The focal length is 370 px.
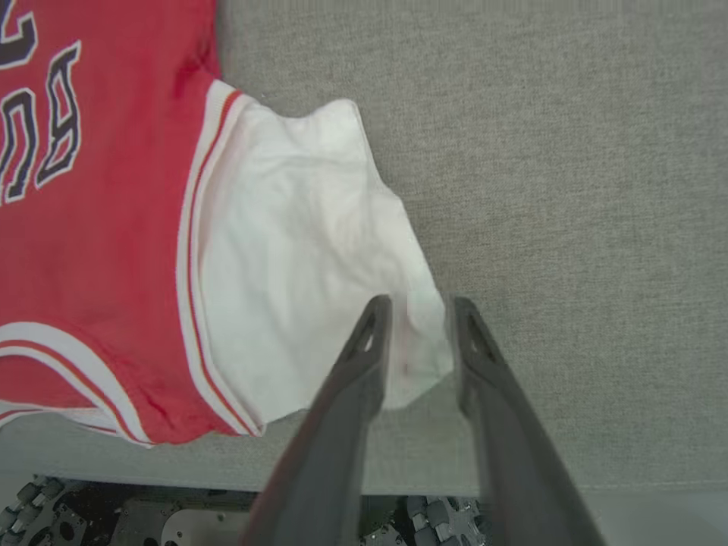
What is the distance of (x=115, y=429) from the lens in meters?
0.188

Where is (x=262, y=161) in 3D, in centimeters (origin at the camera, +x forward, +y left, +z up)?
(15.2, 4.0, 4.4)

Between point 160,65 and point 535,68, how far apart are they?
0.156 m

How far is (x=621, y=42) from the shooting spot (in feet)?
0.441

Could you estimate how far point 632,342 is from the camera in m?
0.144

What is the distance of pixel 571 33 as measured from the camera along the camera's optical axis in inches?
5.45

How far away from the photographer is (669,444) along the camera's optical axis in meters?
0.144

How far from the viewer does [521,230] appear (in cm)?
14.9

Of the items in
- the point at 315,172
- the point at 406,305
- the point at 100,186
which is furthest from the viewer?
the point at 100,186

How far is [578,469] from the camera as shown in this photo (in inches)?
6.07

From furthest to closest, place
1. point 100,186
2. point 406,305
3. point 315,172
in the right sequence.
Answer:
point 100,186
point 315,172
point 406,305

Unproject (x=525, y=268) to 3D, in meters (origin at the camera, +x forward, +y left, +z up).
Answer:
(0.150, -0.068, 0.002)

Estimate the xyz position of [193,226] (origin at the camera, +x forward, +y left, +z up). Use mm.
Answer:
(158, 68, 19)

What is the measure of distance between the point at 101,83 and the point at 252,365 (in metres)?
0.142

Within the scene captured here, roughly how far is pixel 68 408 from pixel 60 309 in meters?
0.050

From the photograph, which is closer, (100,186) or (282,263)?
(282,263)

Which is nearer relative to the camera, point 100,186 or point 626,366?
point 626,366

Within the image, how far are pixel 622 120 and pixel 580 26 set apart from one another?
42 millimetres

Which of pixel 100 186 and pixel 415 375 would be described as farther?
pixel 100 186

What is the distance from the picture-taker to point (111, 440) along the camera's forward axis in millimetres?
208

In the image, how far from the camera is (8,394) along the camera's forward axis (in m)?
0.202

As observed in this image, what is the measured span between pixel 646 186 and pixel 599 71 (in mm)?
50

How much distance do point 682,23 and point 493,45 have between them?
0.076 meters
